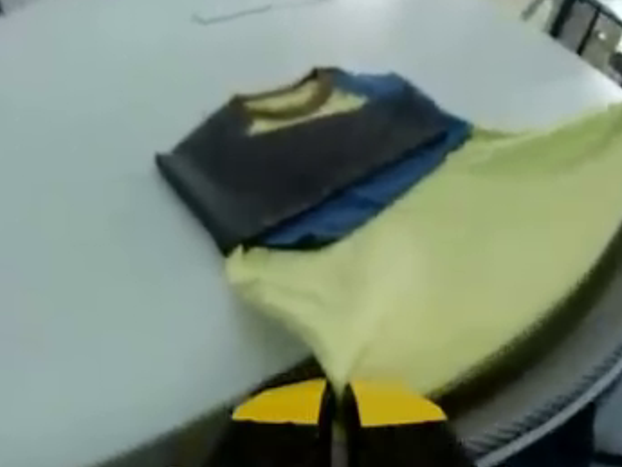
depth of the spot at pixel (249, 116): 16.6 in
the spot at pixel (278, 136) depth (from camera): 15.9 in
the spot at pixel (119, 399) / the spot at pixel (278, 136) distance: 11.8 in
lens-to-spot at pixel (164, 13) distance: 24.4 in
Euclidean distance the spot at pixel (164, 13) to the spot at pixel (249, 116): 16.3 in
